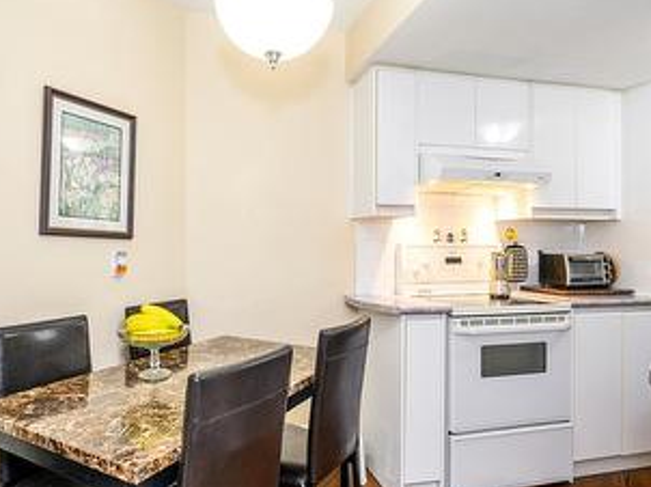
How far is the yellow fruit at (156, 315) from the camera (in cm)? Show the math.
Edge pixels: (134, 321), (185, 324)
Actual size: about 18.3 cm
Apparent size = sqrt((185 - 134)^2 + (324 - 321)^2) = 51 px
Focal length: about 480 px
Distance = focal length * actual size / apparent size = 480 * 18.3 / 51 = 172.2 cm
